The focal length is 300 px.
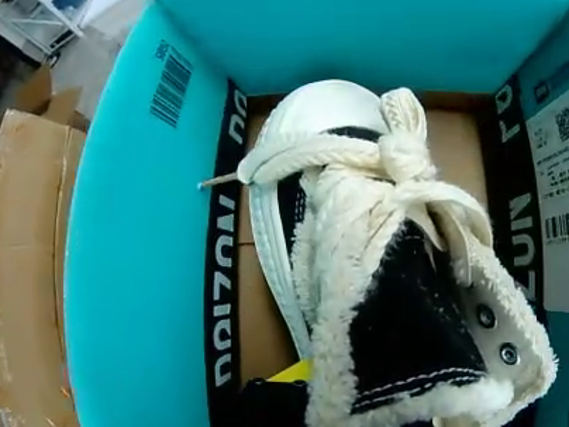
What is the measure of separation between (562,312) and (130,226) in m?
0.22

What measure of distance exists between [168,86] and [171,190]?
53mm

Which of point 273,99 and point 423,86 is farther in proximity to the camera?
point 273,99

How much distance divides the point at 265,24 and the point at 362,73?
77 mm

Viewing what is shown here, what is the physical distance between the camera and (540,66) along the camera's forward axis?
0.12 metres

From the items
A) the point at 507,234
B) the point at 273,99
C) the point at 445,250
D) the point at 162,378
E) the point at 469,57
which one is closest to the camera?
the point at 445,250

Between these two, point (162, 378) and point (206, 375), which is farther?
point (206, 375)

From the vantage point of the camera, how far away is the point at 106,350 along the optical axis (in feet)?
0.30

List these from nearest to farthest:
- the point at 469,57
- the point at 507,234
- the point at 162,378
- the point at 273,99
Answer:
the point at 162,378 → the point at 469,57 → the point at 507,234 → the point at 273,99

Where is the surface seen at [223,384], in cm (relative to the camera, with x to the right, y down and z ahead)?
(-4.3, 10.5, 16.3)

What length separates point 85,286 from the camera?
0.09 m

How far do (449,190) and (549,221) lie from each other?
0.11 m

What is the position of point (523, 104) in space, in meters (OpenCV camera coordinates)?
(0.153, -0.079, 0.142)

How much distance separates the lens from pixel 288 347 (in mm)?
196

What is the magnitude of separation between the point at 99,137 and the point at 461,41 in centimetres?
18.7

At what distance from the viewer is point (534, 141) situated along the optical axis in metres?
0.13

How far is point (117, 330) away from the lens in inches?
3.93

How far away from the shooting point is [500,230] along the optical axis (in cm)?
17.7

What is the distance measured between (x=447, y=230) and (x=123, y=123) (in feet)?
0.42

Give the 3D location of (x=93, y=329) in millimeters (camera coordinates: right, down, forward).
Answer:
(-74, 39, 89)

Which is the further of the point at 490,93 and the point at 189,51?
the point at 490,93

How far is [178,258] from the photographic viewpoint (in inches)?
5.59

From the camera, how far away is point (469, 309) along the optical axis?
76mm
